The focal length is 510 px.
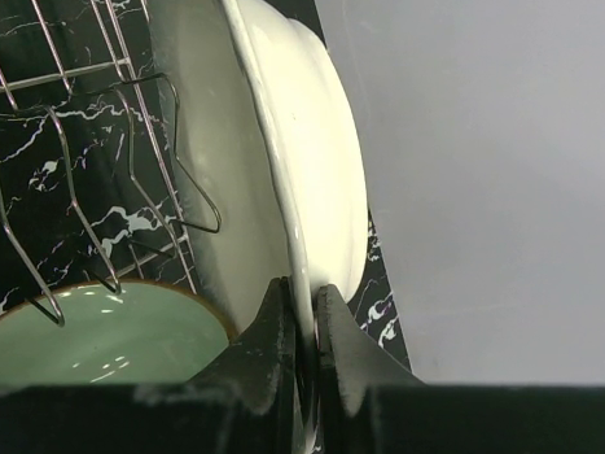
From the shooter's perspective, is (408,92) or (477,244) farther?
(477,244)

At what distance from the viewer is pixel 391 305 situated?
1.908 feet

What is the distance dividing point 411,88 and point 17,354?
0.357m

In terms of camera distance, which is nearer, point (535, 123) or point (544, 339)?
point (535, 123)

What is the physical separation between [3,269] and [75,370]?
0.068 meters

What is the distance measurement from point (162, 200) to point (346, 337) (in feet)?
0.861

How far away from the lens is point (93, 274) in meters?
0.299

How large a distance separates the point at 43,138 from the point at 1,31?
55 millimetres

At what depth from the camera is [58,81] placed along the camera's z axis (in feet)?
0.925

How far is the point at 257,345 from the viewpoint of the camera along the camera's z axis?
0.312ft

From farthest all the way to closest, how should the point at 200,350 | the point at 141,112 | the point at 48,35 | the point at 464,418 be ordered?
the point at 141,112
the point at 48,35
the point at 200,350
the point at 464,418

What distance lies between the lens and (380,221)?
538 millimetres

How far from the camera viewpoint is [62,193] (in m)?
0.286

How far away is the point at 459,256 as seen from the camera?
50.1 centimetres

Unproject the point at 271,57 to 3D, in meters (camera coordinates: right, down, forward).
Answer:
(-0.008, -0.043, 0.129)

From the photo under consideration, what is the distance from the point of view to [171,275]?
0.343 m

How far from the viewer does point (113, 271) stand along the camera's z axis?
0.999 feet

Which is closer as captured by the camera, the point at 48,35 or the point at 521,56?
the point at 48,35

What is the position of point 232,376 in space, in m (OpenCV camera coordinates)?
(-0.011, 0.024, 0.080)

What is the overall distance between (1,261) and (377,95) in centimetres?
33.3

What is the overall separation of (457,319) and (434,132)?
21.1 cm

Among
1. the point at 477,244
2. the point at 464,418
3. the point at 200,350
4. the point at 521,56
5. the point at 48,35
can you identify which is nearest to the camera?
the point at 464,418

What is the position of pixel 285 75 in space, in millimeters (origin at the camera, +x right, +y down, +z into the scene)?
(-4, -39, 130)
